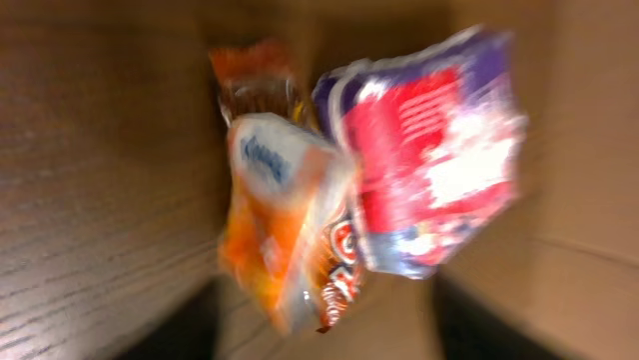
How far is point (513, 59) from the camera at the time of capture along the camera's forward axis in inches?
12.73

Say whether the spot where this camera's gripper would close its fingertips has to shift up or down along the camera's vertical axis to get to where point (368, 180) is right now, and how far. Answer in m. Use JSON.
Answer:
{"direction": "up", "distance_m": 0.034}

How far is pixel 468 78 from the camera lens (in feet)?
0.580

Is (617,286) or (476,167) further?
(617,286)

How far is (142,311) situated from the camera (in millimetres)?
156

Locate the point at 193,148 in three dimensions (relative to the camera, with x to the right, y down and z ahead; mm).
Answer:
(-60, -15, 157)

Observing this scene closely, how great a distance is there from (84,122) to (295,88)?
3.77 inches

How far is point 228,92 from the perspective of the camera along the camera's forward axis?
0.155 metres

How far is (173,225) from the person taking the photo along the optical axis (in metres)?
0.158

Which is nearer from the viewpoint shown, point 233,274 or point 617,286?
point 233,274

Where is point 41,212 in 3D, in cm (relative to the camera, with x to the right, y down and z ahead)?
(-11.0, 1.3, 12.8)

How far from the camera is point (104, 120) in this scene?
0.135 m

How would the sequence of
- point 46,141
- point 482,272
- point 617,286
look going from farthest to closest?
point 617,286 → point 482,272 → point 46,141

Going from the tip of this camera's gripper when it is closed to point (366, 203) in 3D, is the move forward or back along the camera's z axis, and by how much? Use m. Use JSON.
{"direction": "forward", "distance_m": 0.085}

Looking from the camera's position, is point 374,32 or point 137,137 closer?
point 137,137

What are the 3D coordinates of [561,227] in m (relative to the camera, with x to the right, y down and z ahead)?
(0.310, 0.062, 0.405)

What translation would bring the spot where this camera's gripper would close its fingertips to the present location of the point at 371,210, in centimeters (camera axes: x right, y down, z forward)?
(3.1, -1.7, 8.5)

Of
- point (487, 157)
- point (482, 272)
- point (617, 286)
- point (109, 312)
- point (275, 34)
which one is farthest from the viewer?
point (617, 286)

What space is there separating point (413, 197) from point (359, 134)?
0.046 meters

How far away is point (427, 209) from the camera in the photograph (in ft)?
0.591

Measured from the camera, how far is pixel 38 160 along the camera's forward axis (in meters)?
0.124

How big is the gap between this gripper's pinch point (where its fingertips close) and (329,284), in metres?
0.103

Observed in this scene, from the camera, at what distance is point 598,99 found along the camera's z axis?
355 millimetres

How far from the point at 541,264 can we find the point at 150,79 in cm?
49.9

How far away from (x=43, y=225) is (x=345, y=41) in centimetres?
18.0

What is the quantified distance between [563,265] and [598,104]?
202 mm

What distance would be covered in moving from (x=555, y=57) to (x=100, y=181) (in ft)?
1.508
